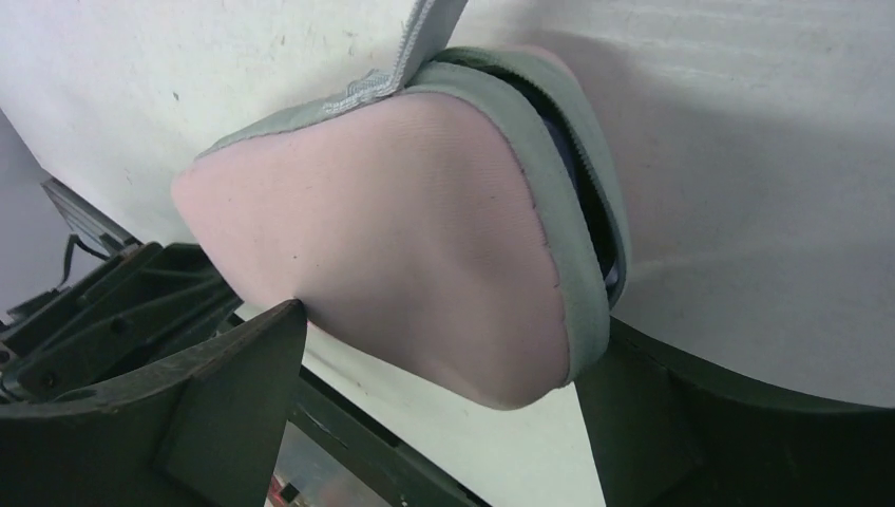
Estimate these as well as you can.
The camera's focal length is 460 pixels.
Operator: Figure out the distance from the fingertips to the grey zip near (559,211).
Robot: 74 mm
